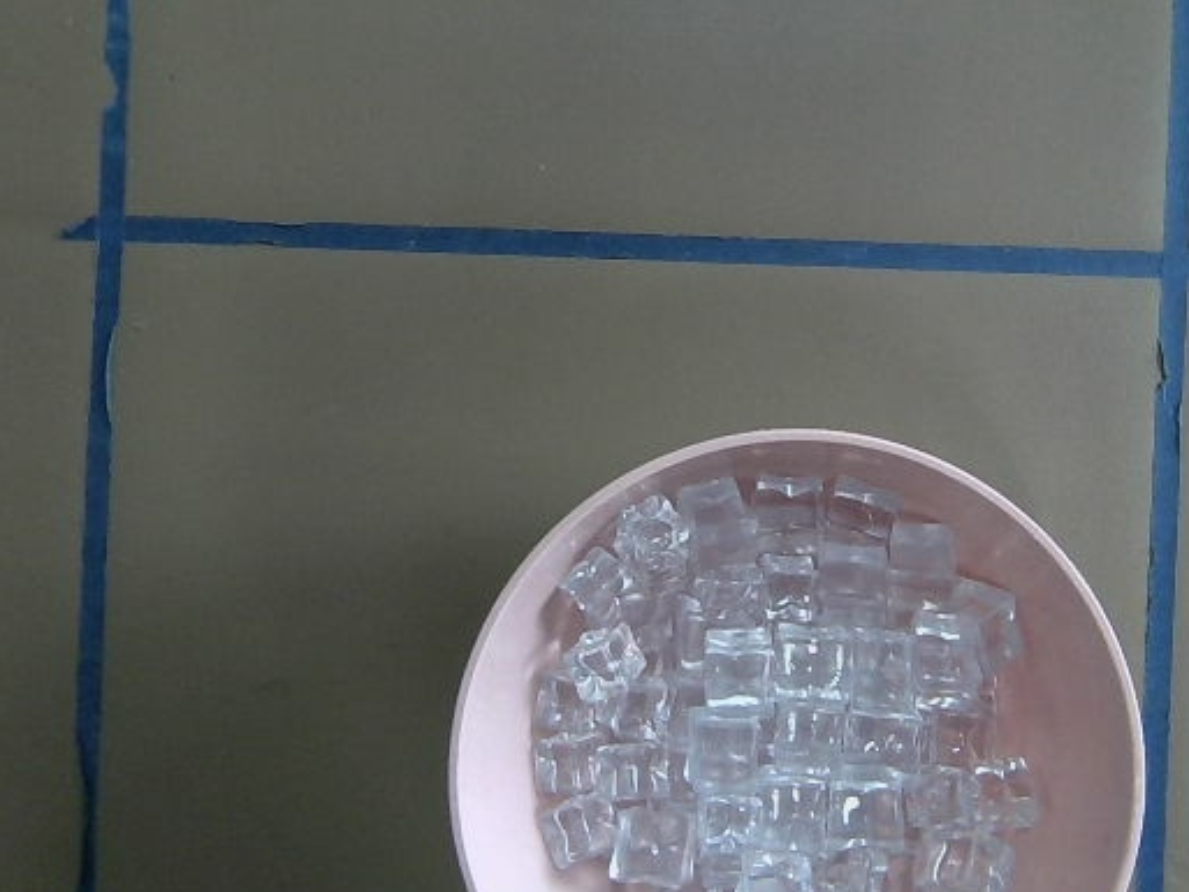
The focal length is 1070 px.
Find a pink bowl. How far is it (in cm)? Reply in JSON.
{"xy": [1071, 717], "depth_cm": 33.9}
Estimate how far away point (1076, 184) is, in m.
0.405
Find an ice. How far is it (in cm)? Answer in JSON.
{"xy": [575, 830], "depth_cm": 35.6}
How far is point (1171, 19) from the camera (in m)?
0.405
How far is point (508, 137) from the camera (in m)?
0.407
